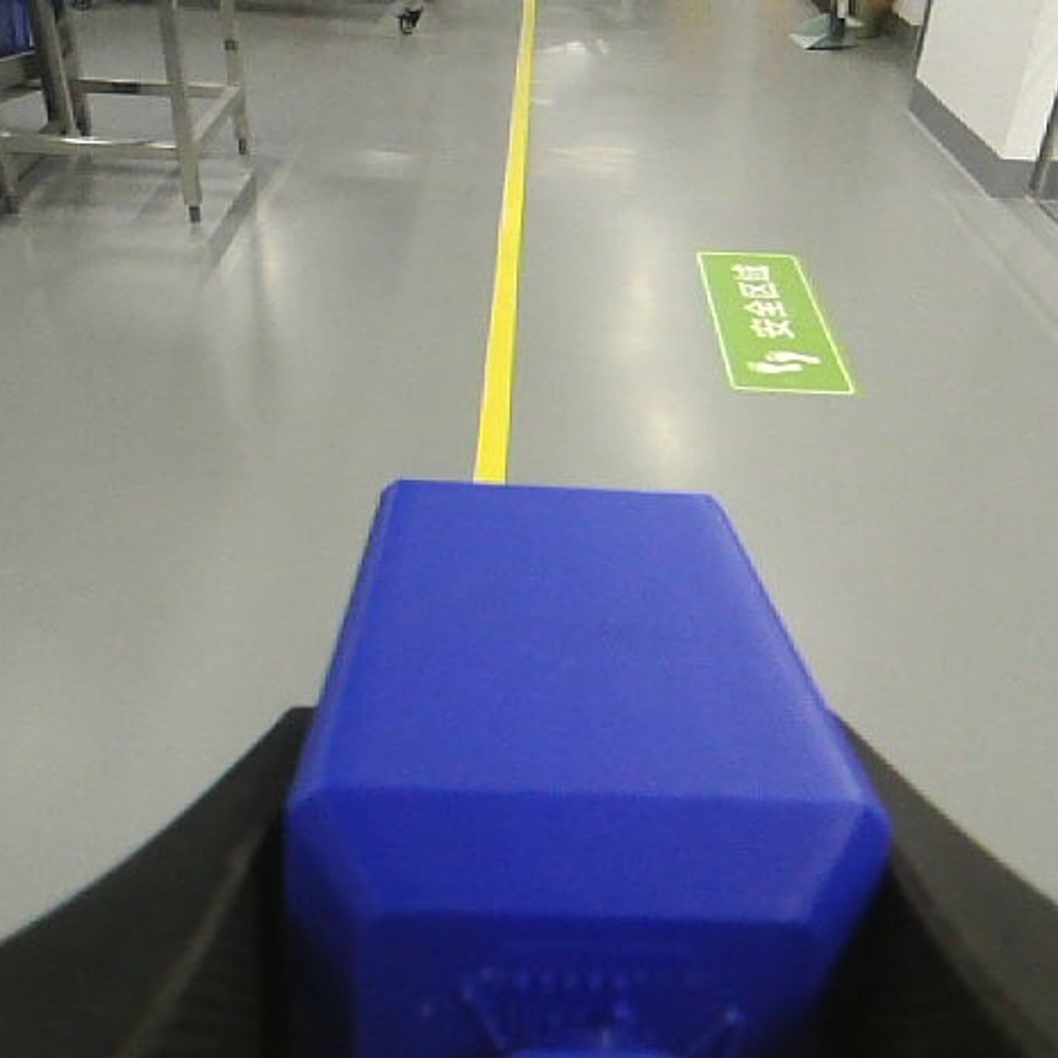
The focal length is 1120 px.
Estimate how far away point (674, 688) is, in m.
0.102
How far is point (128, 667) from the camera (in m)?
1.563
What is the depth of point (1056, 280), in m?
2.946
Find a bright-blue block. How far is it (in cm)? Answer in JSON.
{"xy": [567, 617], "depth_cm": 11.4}
